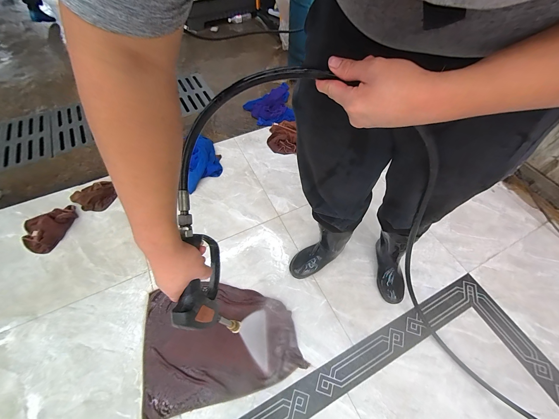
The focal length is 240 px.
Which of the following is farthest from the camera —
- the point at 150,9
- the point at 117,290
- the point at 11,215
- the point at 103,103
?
the point at 11,215

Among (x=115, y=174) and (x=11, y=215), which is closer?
(x=115, y=174)

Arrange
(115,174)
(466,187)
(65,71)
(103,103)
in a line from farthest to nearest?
1. (65,71)
2. (466,187)
3. (115,174)
4. (103,103)

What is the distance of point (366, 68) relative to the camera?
0.256m

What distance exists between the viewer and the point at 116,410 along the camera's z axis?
2.370 ft

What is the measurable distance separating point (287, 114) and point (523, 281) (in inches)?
54.57

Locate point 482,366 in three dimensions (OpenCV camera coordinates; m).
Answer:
(0.694, 0.538, 0.808)

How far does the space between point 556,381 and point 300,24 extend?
1.864 m

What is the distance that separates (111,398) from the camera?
29.08 inches

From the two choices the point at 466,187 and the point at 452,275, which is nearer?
the point at 466,187

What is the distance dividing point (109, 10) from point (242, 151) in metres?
1.156

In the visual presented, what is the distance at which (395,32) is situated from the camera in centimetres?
27.2

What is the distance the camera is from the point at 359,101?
10.25 inches

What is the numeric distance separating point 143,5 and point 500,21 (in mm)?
318

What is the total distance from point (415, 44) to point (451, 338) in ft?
3.246

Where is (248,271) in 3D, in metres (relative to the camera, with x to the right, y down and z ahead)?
(-0.129, 0.256, 0.978)

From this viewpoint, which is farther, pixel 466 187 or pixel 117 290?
pixel 117 290

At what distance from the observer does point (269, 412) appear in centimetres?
73.6

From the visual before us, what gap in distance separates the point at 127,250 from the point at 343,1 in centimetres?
108.4

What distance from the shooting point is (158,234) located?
30.1 cm

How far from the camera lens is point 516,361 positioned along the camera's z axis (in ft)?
2.667

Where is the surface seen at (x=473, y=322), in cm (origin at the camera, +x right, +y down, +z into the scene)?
(72.5, 42.3, 88.4)

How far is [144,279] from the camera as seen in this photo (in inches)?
36.52
